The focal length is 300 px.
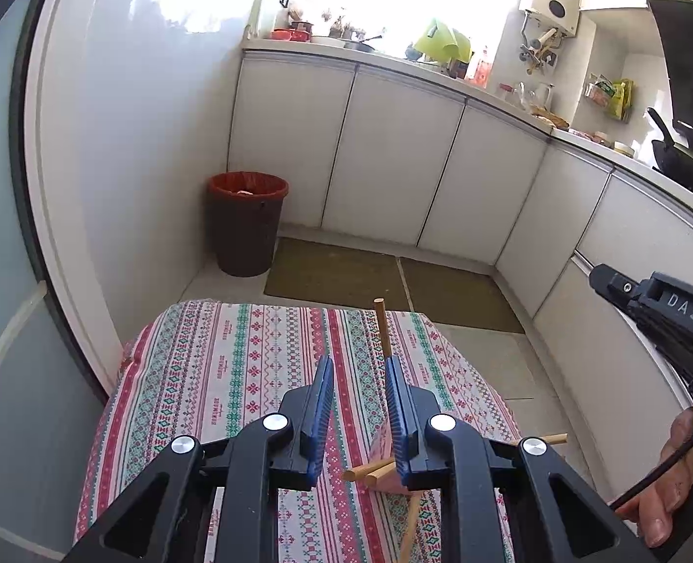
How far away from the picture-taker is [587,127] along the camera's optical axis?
104.6cm

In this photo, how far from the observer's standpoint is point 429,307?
1.083 meters

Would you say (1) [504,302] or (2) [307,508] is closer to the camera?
(2) [307,508]

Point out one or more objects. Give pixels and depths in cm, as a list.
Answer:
- patterned tablecloth [244,363]: 41.4 cm

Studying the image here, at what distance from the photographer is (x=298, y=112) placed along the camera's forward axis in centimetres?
92.6

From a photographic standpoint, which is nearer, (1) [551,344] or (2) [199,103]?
(2) [199,103]

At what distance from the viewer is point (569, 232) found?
2.744 ft

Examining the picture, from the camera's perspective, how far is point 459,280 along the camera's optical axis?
127.1 centimetres

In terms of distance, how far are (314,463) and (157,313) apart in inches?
31.06

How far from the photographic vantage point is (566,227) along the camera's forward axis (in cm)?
85.1

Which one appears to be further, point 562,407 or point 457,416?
point 562,407

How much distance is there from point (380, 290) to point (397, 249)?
25.7cm

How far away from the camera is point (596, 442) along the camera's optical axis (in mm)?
554

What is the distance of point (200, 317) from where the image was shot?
46.5 cm

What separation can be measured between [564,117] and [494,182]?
72.8 centimetres

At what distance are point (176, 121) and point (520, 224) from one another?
4.245ft

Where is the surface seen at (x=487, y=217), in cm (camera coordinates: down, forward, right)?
(-27.5, 116.5, 59.4)

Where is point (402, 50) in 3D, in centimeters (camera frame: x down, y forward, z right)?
(-121.6, 122.4, 27.1)
